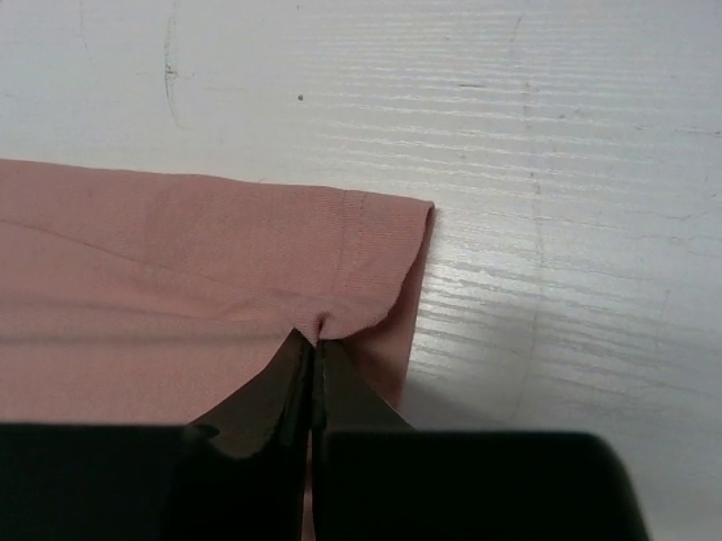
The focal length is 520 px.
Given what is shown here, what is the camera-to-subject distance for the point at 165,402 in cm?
15.7

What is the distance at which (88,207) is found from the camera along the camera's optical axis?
0.572 feet

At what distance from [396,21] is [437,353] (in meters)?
0.103

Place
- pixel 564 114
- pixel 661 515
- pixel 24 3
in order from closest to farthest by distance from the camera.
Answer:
pixel 661 515
pixel 564 114
pixel 24 3

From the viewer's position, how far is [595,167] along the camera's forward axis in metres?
0.142

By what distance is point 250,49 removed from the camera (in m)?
0.173

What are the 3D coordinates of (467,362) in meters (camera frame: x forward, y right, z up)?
(0.142, 0.029, -0.025)

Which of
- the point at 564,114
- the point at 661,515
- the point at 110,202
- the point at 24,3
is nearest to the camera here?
the point at 661,515

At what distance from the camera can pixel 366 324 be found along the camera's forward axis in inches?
5.78

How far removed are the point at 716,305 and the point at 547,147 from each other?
0.059 metres

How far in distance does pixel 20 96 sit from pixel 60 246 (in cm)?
7.0

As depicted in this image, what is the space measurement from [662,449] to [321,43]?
15.2 cm

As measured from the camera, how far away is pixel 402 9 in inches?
6.41

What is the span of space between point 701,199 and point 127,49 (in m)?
0.191

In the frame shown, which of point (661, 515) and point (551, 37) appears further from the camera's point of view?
point (551, 37)

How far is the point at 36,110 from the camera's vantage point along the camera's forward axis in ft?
0.627

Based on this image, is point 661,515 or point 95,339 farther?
point 95,339

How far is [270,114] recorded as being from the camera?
0.167m

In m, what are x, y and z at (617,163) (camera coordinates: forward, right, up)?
(0.141, 0.069, 0.029)

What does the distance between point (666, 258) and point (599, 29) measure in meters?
0.067

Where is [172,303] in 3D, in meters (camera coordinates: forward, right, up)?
(0.161, -0.060, -0.011)

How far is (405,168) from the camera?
15.4 centimetres
